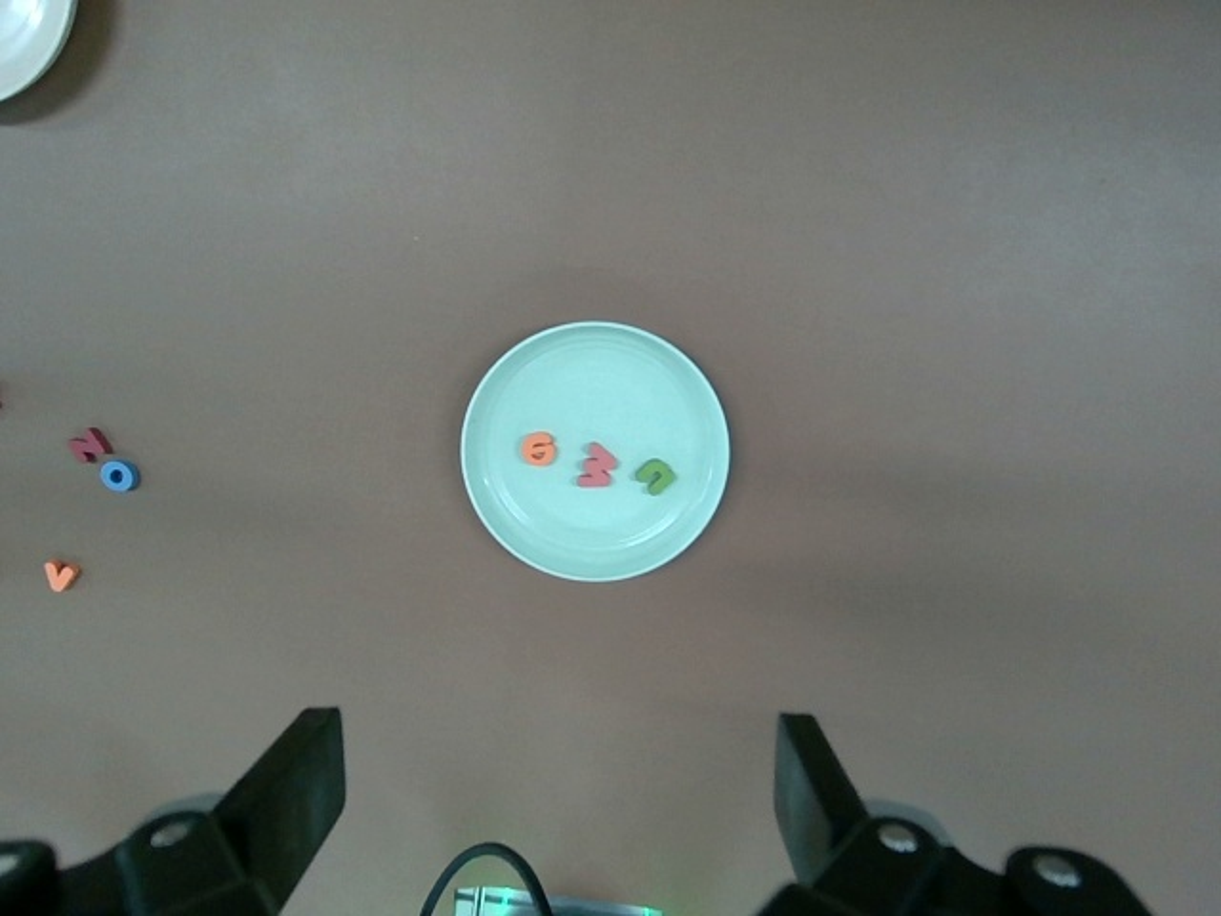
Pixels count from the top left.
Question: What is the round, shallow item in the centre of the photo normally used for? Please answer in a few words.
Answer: Serving or holding food

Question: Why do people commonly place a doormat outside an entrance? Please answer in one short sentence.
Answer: It allows people to wipe dirt from their shoes before entering.

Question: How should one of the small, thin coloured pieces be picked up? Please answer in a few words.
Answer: Pinch it gently by its edges

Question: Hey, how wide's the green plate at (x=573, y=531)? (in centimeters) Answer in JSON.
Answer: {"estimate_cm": 19.9}

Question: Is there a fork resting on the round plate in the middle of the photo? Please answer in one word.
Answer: No

